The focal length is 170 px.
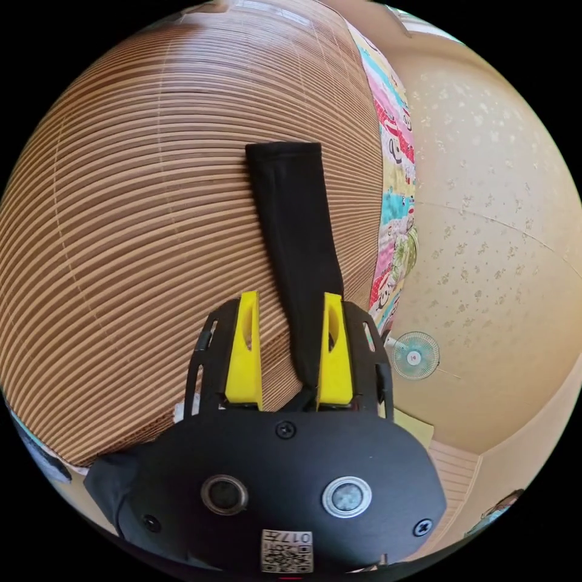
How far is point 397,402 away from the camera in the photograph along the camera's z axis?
1.73 m

